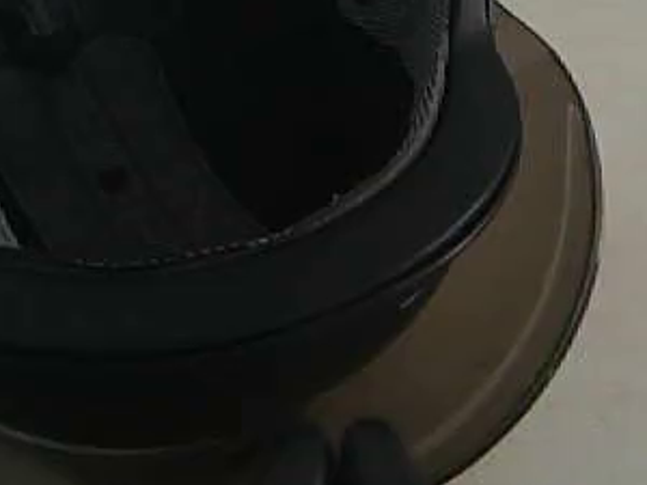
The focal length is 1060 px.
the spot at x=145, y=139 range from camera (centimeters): 41.8
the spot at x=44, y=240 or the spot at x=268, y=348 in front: spot at x=268, y=348
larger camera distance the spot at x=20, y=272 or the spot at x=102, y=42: spot at x=102, y=42
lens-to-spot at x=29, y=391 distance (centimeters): 21.2
